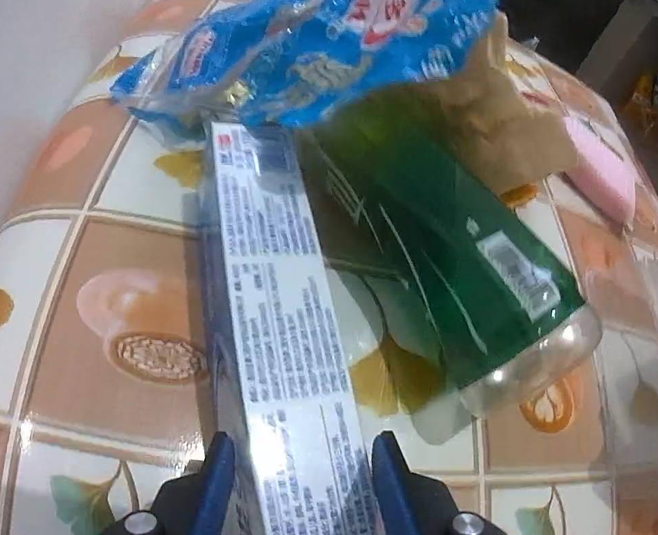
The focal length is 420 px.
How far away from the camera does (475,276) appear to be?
5.79 inches

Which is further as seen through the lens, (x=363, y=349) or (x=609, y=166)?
(x=609, y=166)

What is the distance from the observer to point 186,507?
0.072m

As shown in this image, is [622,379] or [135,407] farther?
[622,379]

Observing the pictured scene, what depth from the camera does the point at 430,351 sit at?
0.640ft

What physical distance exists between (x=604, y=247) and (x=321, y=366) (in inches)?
11.38

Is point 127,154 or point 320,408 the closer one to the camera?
point 320,408

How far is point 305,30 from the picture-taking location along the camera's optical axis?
171 millimetres

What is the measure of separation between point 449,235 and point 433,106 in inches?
2.77

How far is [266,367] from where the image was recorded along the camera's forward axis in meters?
0.118

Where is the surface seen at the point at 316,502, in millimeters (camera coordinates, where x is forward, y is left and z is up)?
(99, 3, -62)

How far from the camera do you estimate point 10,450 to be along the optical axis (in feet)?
0.369

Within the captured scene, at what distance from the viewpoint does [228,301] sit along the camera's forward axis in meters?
0.128

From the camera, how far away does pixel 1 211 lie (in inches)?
7.59

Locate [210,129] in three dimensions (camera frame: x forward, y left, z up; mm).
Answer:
(166, 48, 60)

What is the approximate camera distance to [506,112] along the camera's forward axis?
6.62 inches

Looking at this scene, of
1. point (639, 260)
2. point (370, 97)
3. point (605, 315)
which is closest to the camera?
point (370, 97)

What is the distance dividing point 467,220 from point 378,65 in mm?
67

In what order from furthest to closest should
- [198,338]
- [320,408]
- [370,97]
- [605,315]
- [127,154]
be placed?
[605,315] > [127,154] > [370,97] > [198,338] > [320,408]

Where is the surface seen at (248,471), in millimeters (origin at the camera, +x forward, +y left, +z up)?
(102, 21, -54)

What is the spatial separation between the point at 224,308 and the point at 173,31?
0.285m

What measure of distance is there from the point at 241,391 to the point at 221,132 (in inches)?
4.26

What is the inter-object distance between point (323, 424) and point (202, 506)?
4.7 centimetres
